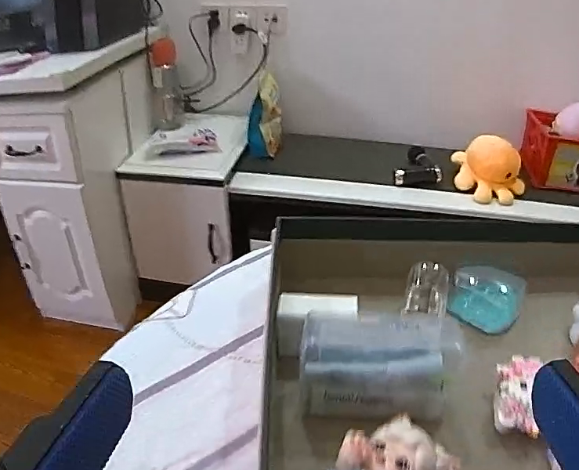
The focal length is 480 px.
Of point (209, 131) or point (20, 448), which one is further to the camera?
point (209, 131)

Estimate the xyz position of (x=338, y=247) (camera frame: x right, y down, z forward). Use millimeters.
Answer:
(36, 10, 363)

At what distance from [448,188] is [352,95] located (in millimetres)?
411

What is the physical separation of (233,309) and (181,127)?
1105 mm

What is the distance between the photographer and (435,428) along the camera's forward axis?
262 mm

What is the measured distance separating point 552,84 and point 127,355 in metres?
1.375

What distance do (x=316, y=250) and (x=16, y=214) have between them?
104.4 centimetres

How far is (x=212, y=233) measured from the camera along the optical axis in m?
1.237

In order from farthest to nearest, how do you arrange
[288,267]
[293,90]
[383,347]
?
[293,90] → [288,267] → [383,347]

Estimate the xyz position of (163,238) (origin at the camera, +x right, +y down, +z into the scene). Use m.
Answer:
(-0.341, 0.010, 1.277)

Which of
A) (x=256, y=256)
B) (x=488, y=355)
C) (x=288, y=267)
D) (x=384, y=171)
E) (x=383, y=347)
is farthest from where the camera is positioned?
(x=384, y=171)

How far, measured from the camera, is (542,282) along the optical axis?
0.372 metres

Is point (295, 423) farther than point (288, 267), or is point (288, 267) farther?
point (288, 267)

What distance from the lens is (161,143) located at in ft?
4.162

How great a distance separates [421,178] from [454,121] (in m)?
0.314

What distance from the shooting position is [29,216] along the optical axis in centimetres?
110.4

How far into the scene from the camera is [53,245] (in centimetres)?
114.8

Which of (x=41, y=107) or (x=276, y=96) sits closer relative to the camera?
(x=41, y=107)

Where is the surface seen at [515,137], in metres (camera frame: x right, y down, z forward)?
(0.685, -0.297, 1.333)

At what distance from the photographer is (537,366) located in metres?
0.267

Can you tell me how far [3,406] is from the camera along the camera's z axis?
1045 mm

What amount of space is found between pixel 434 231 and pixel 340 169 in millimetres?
903

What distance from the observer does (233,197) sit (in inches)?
46.56
